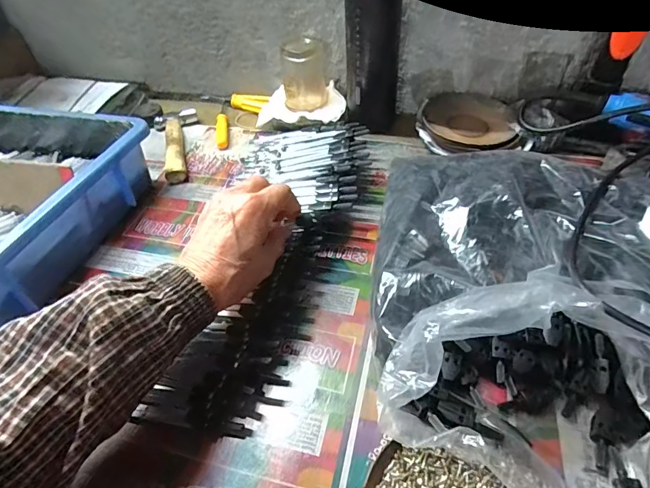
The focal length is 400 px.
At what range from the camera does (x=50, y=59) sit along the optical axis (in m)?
0.65

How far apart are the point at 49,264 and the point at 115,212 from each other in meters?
0.09

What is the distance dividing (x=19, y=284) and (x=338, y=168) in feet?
0.99

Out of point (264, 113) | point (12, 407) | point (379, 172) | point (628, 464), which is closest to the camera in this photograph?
point (12, 407)

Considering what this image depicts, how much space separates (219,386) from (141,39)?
54.6 centimetres

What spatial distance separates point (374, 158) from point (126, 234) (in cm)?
29.7

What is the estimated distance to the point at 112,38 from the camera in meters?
0.61

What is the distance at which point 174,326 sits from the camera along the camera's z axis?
24.4cm

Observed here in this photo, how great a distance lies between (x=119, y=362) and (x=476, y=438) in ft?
0.67

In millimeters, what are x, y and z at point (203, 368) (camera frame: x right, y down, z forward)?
(-88, 90, 293)

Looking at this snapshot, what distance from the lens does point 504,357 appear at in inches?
11.53

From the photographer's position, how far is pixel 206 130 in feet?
1.89

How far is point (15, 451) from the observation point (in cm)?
19.1

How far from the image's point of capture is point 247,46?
564mm

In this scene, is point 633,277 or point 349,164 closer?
point 633,277

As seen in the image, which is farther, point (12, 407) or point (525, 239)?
point (525, 239)

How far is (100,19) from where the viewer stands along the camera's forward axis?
1.942ft

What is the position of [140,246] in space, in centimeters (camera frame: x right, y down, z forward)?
(-18.9, 0.3, 41.3)

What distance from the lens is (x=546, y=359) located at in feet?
0.94

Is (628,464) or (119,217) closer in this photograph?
(628,464)

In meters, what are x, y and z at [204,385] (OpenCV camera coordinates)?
(-0.085, 0.100, 0.286)

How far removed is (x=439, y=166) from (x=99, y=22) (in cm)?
54.6

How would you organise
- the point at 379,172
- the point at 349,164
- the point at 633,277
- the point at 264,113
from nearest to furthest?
the point at 633,277, the point at 349,164, the point at 379,172, the point at 264,113
